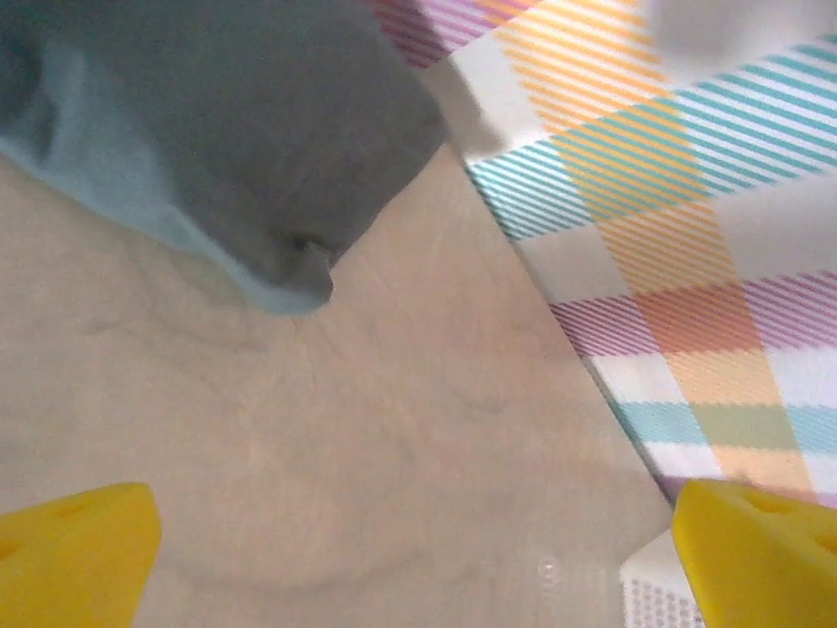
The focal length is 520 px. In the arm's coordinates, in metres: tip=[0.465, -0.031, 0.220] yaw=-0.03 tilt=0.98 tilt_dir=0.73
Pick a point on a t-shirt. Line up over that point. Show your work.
T-shirt: at (222, 118)
Where the gripper would land: (86, 443)
Gap right in the picture ≈ 0.032 m
Gap up in the picture ≈ 0.150 m
Picture right, in the arm's axes = (cos(yaw), sin(yaw)) = (cos(-0.03), sin(-0.03)) = (1.000, -0.030)
Picture up, in the arm's axes = (-sin(yaw), cos(yaw)) = (0.030, 1.000)
Move = gap right × picture right + gap up × picture up = 0.032 × (1.000, -0.030) + 0.150 × (0.030, 1.000) = (0.036, 0.149) m
Target = tip + move = (0.465, -0.031) + (0.036, 0.149) = (0.501, 0.118) m
Distance to move = √(0.036² + 0.149²) = 0.153 m
Already lined up (within 0.02 m)? 0.153 ≥ 0.02, so no
